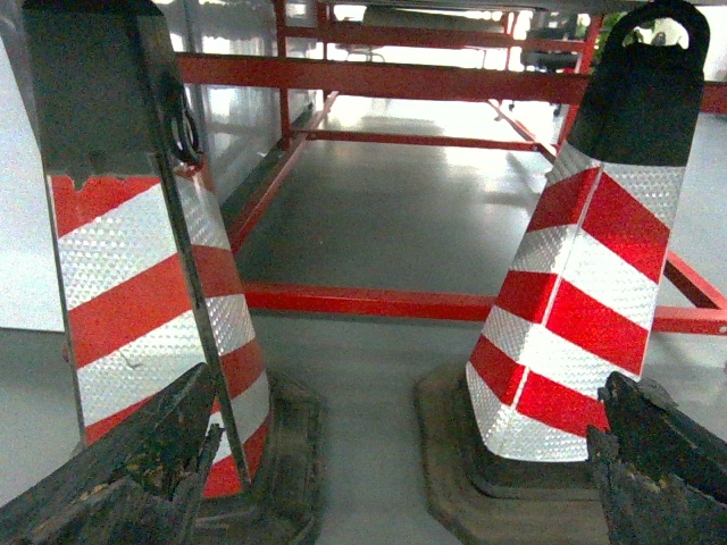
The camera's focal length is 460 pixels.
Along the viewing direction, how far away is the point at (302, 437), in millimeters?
712 mm
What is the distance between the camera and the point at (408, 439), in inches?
30.9 in
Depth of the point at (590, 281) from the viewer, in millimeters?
534 mm
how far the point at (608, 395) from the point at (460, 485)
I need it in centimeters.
65.3 cm
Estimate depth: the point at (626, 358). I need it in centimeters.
57.9 cm
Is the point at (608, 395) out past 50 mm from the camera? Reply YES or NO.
YES
